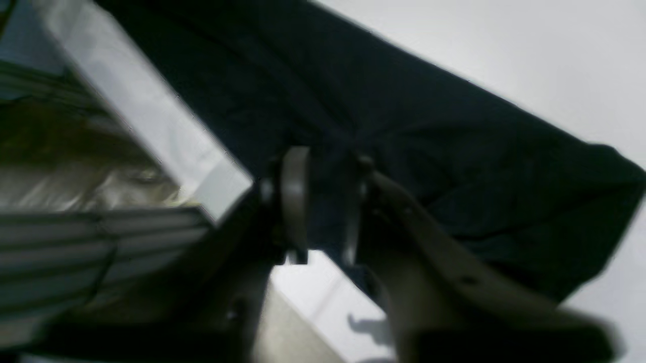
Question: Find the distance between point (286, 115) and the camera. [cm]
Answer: 31.5 cm

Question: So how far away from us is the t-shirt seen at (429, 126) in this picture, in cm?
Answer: 26.4 cm

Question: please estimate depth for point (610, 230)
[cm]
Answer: 21.2 cm

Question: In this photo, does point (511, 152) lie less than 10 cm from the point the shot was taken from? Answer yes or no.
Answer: No

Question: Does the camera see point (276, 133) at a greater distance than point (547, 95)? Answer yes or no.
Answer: Yes

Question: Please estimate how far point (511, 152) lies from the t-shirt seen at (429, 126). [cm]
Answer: 7.3 cm

